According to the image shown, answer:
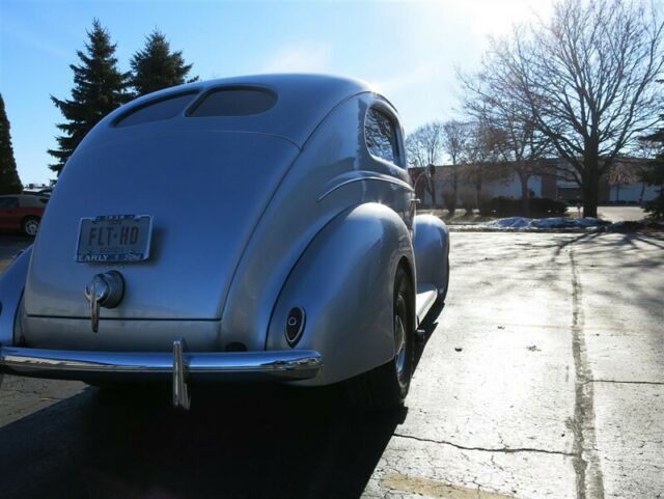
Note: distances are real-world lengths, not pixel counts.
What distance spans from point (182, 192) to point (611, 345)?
13.3 ft

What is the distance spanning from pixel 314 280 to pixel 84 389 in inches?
107

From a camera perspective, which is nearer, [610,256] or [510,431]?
[510,431]

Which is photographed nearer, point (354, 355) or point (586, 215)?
point (354, 355)

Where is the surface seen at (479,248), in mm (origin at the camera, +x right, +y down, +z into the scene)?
(3824, -27, 14227)

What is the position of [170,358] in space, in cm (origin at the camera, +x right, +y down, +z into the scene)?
(-71, 48, 242)

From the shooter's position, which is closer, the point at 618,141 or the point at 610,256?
the point at 610,256

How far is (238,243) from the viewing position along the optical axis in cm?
262

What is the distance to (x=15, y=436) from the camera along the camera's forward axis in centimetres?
344

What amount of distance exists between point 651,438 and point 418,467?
1.38 meters

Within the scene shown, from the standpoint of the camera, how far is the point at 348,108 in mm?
3479

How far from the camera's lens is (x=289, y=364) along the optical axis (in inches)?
92.4

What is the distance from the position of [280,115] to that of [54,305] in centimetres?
158

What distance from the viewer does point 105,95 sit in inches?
1267

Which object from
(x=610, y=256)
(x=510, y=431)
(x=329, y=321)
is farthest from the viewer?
(x=610, y=256)

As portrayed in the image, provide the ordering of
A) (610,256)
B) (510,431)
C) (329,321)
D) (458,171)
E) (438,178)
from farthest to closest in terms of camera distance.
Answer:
(438,178) > (458,171) > (610,256) > (510,431) > (329,321)

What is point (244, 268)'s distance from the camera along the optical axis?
2.60 meters

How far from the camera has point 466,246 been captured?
49.0 feet

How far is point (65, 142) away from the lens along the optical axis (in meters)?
33.5

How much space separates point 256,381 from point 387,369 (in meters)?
1.18

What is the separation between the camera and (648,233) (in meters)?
19.1

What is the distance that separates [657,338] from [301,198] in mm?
4048

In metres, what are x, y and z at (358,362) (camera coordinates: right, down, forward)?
(0.13, 0.56, 2.75)
